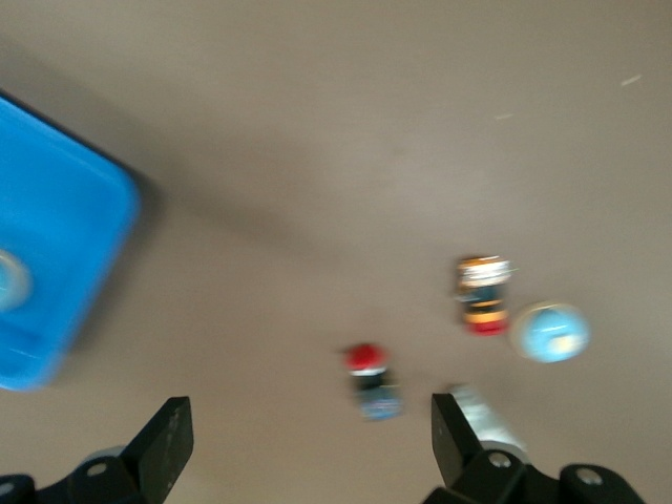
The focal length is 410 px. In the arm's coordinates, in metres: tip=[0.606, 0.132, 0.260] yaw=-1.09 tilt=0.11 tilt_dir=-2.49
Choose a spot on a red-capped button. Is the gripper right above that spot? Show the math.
Red-capped button: at (370, 377)
Where the gripper would land: (320, 253)
Gap right in the image ≈ 0.051 m
Gap up in the image ≈ -0.135 m
Image right, in the arm's axes = (cos(yaw), sin(yaw)) = (cos(-1.09), sin(-1.09)) = (0.462, -0.887)
Image up, in the arm's axes = (-sin(yaw), cos(yaw)) = (0.887, 0.462)
Move = gap right × image right + gap up × image up = 0.051 × (0.462, -0.887) + (-0.135) × (0.887, 0.462) = (-0.096, -0.108) m
Target = tip + move = (0.606, 0.132) + (-0.096, -0.108) = (0.510, 0.024) m
Length of the move = √((-0.096)² + (-0.108)²) = 0.144 m
Lined up (within 0.02 m)? 0.144 ≥ 0.02, so no
